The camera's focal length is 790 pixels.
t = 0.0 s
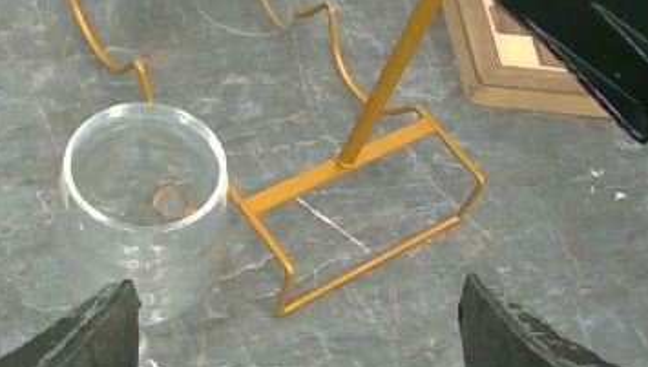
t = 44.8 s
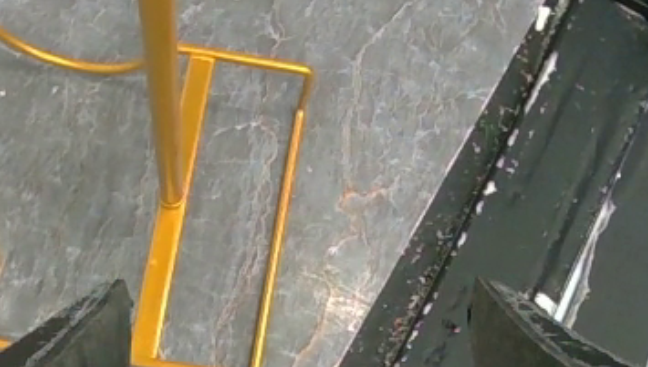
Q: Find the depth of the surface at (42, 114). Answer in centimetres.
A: 40.5
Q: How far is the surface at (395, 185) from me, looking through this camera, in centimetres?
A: 41.9
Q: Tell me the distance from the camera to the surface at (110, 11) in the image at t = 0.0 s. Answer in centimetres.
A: 56.9
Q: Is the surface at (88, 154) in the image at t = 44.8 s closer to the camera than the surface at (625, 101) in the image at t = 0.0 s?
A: no
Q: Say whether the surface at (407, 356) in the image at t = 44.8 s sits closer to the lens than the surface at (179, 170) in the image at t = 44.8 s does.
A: no
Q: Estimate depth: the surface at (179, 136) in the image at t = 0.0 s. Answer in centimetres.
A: 30.4
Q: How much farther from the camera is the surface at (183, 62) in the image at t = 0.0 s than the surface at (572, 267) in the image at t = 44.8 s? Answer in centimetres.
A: 14.5
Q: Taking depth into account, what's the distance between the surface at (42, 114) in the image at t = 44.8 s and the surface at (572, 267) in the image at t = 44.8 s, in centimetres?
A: 28.5
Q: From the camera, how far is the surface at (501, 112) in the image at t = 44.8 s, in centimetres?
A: 44.2
